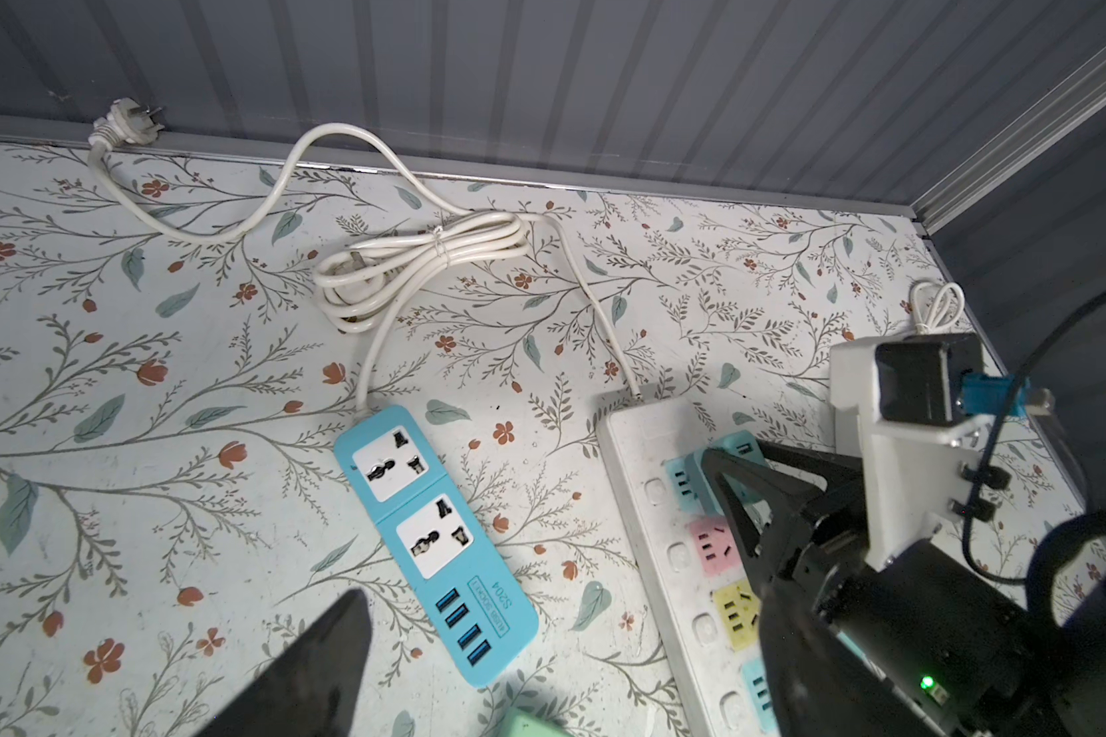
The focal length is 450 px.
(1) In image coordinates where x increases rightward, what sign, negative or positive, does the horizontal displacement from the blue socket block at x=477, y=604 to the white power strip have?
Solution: Positive.
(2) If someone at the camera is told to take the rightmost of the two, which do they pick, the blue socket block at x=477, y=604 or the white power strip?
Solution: The white power strip.
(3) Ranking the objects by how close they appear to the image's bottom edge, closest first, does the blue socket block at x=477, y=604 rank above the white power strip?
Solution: Yes.
